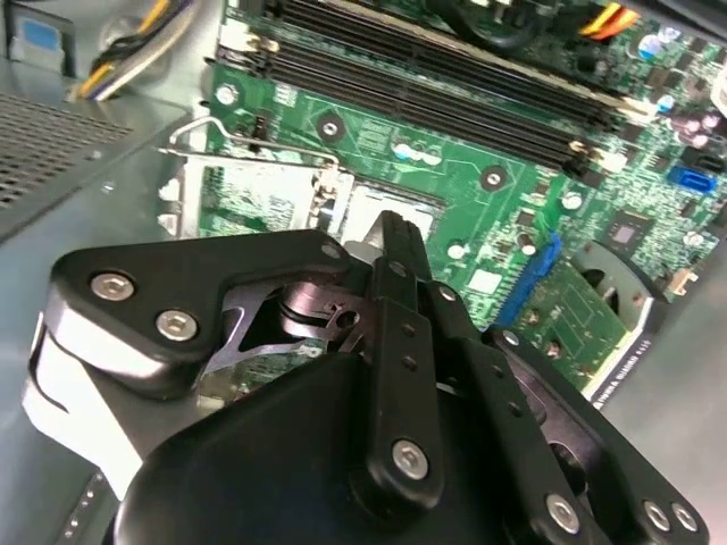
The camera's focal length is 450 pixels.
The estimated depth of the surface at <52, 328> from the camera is 69mm.
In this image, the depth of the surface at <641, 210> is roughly 207mm.
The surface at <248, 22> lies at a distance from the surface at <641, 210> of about 187mm.
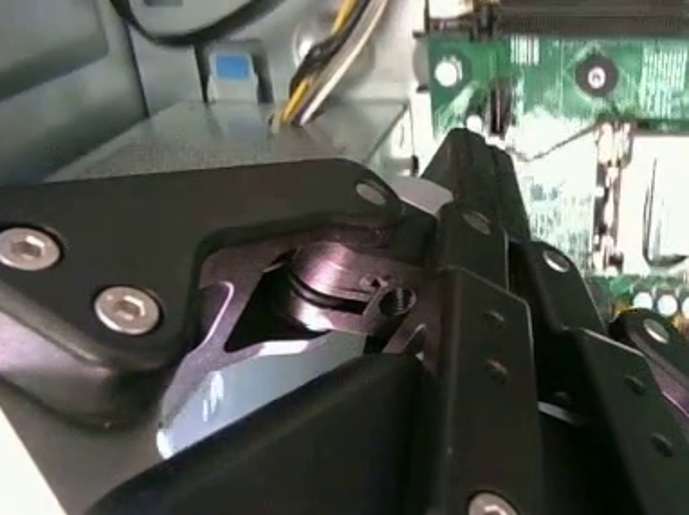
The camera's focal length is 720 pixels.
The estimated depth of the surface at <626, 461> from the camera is 78mm.
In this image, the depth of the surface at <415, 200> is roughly 131mm.
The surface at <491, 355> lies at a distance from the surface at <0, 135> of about 172mm.
